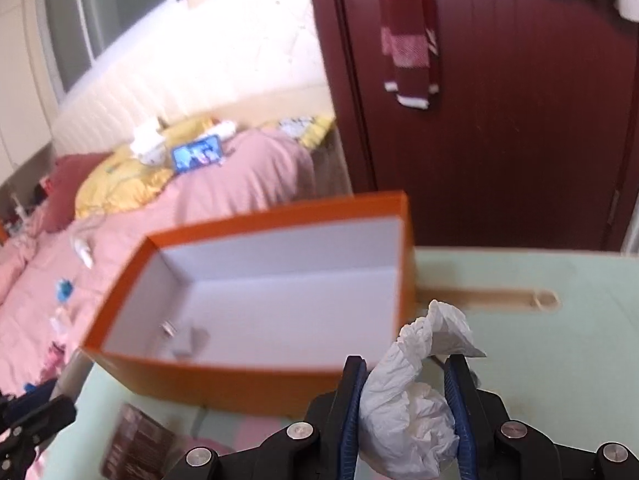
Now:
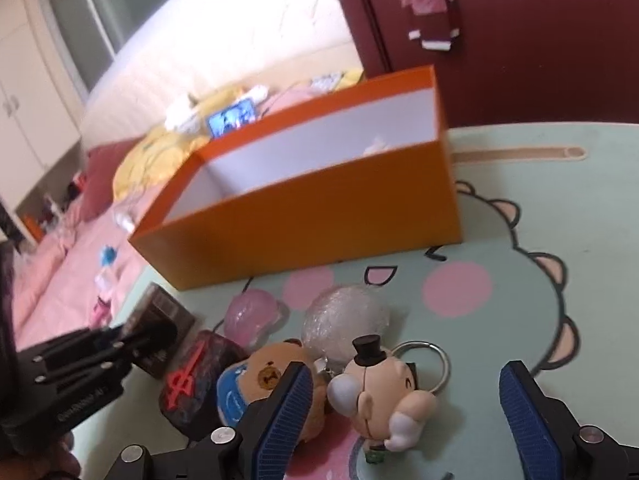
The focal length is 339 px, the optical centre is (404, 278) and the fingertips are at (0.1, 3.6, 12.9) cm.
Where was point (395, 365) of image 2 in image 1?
out of view
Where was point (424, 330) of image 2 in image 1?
out of view
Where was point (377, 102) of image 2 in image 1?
[343, 224]
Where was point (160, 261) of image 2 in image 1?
[110, 370]
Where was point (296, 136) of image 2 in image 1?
[257, 244]
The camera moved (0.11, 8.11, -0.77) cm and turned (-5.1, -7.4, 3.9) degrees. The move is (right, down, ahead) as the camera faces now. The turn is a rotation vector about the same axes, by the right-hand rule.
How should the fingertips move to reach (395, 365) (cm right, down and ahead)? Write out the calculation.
In image 1: out of view, so can't triangulate
Depth by eye ~ 11.9 cm
Right of the camera = (x - centre x) * depth / focal length = (395 - 404) * 11.9 / 339 = -0.3 cm
Down from the camera = (y - centre y) * depth / focal length = (365 - 278) * 11.9 / 339 = 3.1 cm
From the fingertips = (right, down, depth) - fingertips = (-0.3, 3.1, 11.9) - (0.1, 3.6, 12.9) = (-0.4, -0.5, -1.0) cm
Would closing now pinch that exact spot? yes
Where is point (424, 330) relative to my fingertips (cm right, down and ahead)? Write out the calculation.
In image 1: out of view, so can't triangulate
Depth by eye ~ 16.0 cm
Right of the camera = (x - centre x) * depth / focal length = (424 - 404) * 16.0 / 339 = 0.9 cm
Down from the camera = (y - centre y) * depth / focal length = (330 - 278) * 16.0 / 339 = 2.5 cm
From the fingertips = (right, down, depth) - fingertips = (0.9, 2.5, 16.0) - (0.1, 3.6, 12.9) = (0.8, -1.1, 3.1) cm
Would closing now pinch that exact spot? no
